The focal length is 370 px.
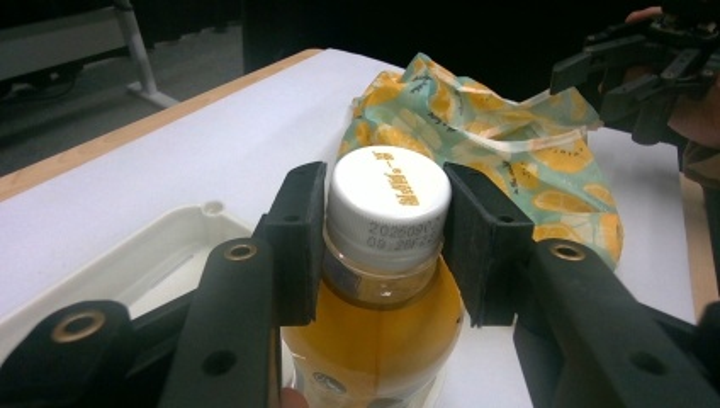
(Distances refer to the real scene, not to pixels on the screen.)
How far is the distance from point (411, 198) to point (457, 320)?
0.039m

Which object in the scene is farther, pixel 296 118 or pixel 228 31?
pixel 228 31

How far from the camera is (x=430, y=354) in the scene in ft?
0.301

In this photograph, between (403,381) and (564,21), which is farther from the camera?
(564,21)

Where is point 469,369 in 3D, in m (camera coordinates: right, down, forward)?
(0.069, 0.104, 0.230)

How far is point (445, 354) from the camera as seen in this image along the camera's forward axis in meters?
0.097

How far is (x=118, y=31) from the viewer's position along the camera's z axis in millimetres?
1514

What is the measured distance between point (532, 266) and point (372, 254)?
0.033 meters

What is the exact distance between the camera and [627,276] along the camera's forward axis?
11.73 inches

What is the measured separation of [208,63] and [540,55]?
1742 millimetres

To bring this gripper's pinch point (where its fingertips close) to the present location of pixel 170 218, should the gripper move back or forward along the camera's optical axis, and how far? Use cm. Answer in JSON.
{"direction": "forward", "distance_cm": 14.6}

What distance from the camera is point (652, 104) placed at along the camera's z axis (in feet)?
1.082

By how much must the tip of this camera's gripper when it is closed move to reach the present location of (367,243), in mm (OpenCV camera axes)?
(-3, 13, -26)

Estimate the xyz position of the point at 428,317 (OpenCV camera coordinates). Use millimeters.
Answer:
(17, 28, 91)

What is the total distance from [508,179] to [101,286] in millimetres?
291

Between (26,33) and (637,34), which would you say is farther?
(26,33)

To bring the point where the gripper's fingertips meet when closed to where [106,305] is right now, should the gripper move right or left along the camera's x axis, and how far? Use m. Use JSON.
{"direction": "left", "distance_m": 0.048}

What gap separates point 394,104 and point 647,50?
0.763 ft

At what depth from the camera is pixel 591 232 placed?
0.772ft

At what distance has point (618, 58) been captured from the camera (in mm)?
315

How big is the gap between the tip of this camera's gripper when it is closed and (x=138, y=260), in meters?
0.210

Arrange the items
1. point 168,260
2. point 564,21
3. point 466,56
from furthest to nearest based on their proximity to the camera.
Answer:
point 466,56
point 564,21
point 168,260

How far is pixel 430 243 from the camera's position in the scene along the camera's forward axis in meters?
0.085

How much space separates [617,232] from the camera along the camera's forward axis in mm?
235

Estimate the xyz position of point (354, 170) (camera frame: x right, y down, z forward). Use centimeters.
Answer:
(-0.1, -0.8, 9.0)

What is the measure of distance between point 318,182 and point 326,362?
0.150 feet

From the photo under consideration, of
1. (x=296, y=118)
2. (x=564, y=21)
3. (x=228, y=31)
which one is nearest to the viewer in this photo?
(x=296, y=118)
